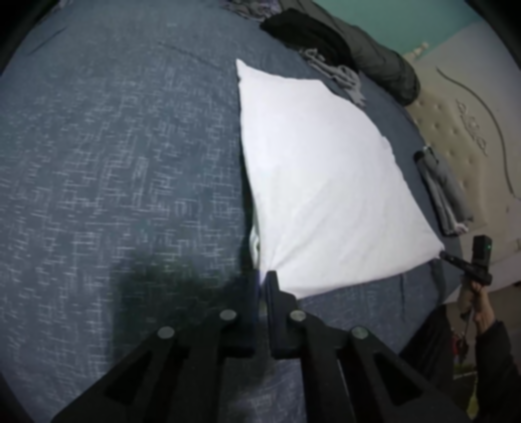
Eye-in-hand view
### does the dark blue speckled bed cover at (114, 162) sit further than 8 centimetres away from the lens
yes

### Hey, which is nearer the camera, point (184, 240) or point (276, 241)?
point (184, 240)

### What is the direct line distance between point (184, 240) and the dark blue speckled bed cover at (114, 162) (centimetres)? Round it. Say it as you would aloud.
nine centimetres

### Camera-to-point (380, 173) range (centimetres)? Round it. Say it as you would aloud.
thirty-six centimetres

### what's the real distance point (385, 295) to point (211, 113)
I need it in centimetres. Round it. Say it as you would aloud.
thirty-five centimetres

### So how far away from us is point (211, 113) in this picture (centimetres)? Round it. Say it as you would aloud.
twenty centimetres

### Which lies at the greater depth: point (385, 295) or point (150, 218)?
point (385, 295)

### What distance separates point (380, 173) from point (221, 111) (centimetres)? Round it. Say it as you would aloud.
thirty-four centimetres

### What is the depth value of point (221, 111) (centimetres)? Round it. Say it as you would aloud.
twenty-one centimetres

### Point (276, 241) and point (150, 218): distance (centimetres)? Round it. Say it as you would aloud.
eleven centimetres

